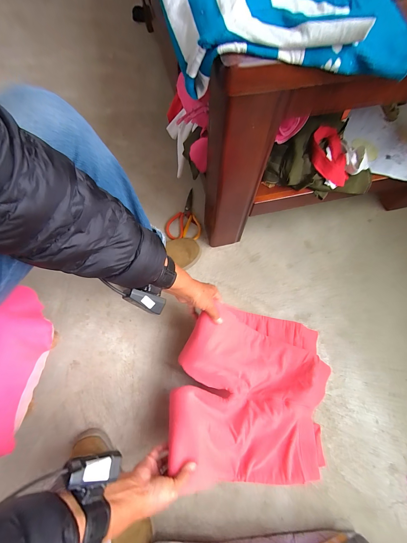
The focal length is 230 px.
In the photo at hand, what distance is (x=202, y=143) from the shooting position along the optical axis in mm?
538

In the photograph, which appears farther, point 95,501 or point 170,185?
point 170,185

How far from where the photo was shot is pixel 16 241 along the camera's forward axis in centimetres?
22.1

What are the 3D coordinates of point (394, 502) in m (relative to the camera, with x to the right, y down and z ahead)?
(0.420, 0.506, 0.514)

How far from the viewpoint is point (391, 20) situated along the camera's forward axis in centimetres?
30.0

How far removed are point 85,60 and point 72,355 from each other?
125.1cm

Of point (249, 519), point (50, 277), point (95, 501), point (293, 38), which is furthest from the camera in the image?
point (50, 277)

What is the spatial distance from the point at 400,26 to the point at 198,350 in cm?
59.3

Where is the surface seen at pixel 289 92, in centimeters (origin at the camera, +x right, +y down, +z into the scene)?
(11.7, -24.4, 31.8)

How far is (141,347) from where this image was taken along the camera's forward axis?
61.5cm

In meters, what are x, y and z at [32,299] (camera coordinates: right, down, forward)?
(-0.347, 0.056, 0.476)

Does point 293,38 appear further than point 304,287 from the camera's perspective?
No

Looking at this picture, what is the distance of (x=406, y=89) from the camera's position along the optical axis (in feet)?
1.20

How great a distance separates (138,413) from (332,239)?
2.437 ft

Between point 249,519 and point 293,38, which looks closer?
point 293,38

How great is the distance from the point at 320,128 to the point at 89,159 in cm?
54.9

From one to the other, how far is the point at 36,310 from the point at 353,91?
67.1cm

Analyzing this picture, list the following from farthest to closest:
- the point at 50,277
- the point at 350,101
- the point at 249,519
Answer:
the point at 50,277
the point at 249,519
the point at 350,101

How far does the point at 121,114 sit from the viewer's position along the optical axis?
3.074ft

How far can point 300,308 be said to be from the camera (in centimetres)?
66.3

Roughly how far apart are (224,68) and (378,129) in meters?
0.63

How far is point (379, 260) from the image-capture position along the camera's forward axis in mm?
730

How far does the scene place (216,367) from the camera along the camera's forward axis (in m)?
0.51
